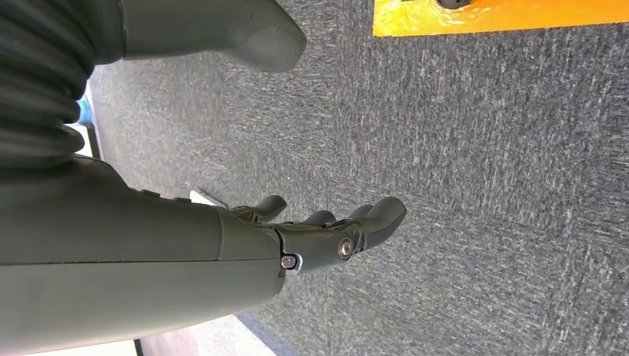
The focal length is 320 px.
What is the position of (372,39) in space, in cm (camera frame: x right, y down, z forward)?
(11.3, -27.1, 60.5)

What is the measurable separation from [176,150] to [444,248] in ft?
3.889

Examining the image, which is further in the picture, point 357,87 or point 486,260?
point 357,87

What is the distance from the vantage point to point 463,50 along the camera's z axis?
499 mm

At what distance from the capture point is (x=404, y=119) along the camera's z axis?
597 mm

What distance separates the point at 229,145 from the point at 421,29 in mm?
714

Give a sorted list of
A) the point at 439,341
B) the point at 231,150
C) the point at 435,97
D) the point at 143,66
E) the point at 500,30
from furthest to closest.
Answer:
the point at 143,66 > the point at 231,150 > the point at 439,341 > the point at 435,97 > the point at 500,30

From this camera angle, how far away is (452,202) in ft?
1.859

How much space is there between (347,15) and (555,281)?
58.8cm

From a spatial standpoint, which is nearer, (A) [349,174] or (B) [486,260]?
(B) [486,260]

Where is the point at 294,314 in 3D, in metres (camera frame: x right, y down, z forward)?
(-0.061, 0.416, 1.004)

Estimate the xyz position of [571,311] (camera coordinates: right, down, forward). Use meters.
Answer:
(0.388, 0.194, 0.476)

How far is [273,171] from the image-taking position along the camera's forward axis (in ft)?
3.036

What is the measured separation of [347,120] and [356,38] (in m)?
0.163

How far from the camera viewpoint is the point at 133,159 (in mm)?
1884

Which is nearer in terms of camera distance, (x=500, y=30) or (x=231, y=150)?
(x=500, y=30)

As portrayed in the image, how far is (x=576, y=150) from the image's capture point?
0.428m

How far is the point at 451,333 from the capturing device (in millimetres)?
627

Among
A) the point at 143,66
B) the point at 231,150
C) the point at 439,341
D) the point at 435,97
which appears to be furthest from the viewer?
the point at 143,66

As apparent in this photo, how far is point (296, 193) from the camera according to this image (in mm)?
875

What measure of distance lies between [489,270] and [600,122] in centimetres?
27.8

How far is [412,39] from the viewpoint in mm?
551

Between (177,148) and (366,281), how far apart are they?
1019 millimetres
